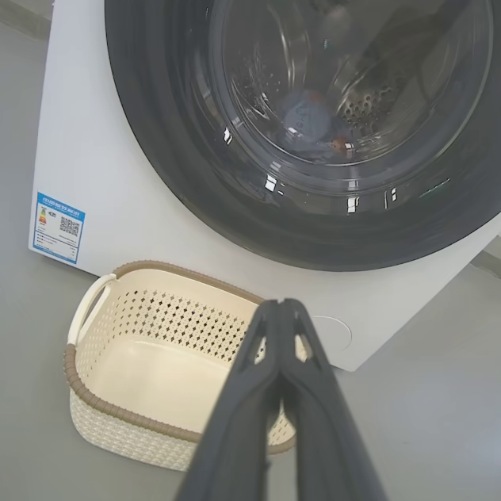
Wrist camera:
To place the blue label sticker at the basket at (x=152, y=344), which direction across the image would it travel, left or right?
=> right
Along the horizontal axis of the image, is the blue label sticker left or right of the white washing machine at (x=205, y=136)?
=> left
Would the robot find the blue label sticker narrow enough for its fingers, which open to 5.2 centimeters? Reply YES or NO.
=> NO
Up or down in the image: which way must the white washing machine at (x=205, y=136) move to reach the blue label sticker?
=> down
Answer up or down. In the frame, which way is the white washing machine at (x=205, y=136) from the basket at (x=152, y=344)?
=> up
